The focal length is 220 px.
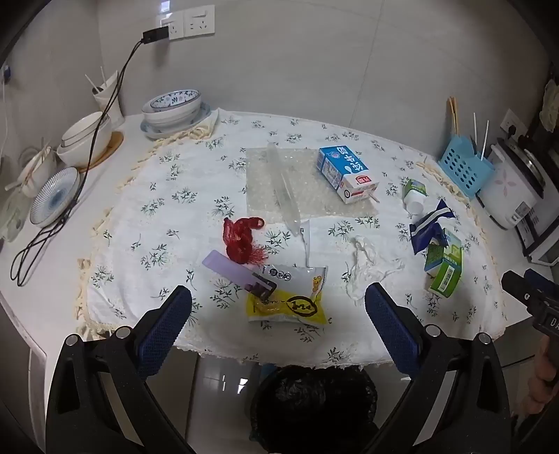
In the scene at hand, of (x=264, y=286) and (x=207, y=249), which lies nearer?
(x=264, y=286)

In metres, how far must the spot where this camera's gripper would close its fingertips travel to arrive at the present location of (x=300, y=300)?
0.14

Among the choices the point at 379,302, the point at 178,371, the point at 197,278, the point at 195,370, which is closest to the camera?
the point at 379,302

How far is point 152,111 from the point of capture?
1.230ft

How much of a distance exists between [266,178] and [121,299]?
12.16 inches

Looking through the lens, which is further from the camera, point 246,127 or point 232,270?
point 246,127

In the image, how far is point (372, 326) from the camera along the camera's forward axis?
24.2 centimetres

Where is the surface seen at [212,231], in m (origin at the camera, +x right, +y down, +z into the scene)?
(-0.096, 0.002, 0.307)

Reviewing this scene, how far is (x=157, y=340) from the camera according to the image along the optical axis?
6.3 cm

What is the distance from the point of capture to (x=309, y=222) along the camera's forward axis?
330mm

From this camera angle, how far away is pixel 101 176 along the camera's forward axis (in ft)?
1.20

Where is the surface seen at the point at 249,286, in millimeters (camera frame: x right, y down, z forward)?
(-34, 68, 251)

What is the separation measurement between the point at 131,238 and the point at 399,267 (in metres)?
0.42

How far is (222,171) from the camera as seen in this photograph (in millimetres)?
381

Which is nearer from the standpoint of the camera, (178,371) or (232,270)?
(232,270)

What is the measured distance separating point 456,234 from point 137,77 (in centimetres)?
95.0

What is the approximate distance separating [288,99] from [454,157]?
49.6 cm

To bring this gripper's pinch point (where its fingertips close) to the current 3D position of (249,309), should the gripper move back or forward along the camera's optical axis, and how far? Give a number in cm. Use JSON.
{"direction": "forward", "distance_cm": 10.8}

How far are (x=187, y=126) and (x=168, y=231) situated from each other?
26.6cm

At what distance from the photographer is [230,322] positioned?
0.773 feet

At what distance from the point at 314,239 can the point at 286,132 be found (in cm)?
30.2

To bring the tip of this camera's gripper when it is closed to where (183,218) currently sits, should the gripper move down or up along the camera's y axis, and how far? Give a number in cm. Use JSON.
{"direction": "up", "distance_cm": 5.2}

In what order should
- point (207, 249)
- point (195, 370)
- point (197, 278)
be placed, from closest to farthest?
point (197, 278) < point (207, 249) < point (195, 370)

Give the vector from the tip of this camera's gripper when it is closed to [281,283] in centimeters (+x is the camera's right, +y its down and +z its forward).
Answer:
(0.5, 3.4, 13.8)

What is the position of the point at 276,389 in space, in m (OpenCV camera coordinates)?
(-0.002, 0.495, 0.533)

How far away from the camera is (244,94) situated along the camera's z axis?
19.24 inches

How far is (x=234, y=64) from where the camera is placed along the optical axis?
16.51 inches
